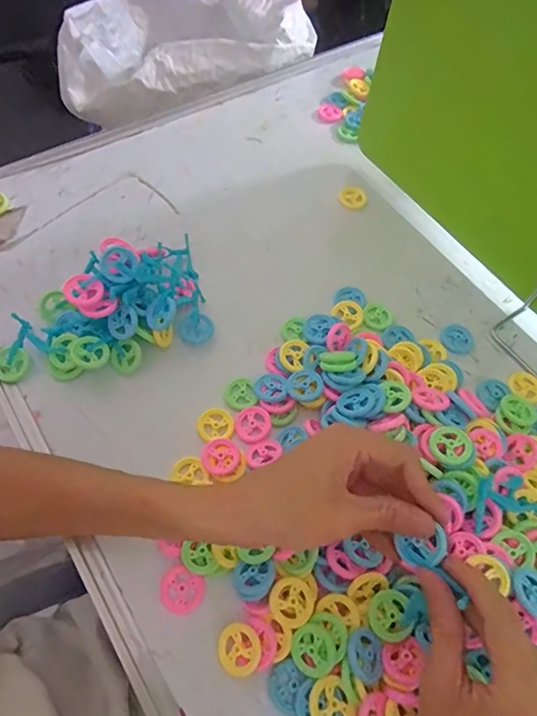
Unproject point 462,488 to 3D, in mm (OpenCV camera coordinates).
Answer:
(140, 94, 346)

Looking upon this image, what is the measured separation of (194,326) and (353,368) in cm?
14.5

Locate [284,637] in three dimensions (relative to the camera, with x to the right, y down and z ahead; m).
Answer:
(0.011, 0.181, 0.311)

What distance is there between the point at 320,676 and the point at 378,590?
64 millimetres

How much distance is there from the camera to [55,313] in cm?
42.9

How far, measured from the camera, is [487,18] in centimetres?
43.3

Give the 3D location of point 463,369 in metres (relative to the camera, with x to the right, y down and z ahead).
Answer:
(0.175, 0.010, 0.430)

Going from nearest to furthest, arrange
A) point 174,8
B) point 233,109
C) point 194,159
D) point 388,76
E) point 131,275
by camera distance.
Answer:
point 131,275 → point 388,76 → point 194,159 → point 233,109 → point 174,8

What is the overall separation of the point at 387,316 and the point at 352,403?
4.70 inches

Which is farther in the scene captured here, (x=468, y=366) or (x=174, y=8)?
(x=174, y=8)

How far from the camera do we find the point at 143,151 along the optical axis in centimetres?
55.5

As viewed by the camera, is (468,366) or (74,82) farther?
(74,82)

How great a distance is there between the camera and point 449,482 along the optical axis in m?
0.351

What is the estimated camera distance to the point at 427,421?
0.377 m

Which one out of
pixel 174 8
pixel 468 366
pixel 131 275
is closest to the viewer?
pixel 131 275

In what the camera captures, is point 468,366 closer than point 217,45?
Yes

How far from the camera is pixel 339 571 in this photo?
1.077 feet

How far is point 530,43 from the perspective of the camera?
17.03 inches

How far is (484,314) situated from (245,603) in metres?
0.338

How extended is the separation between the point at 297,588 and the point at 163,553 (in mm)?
98

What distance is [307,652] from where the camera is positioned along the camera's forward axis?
1.004 feet

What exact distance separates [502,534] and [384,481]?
0.116 metres

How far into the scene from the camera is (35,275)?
460mm
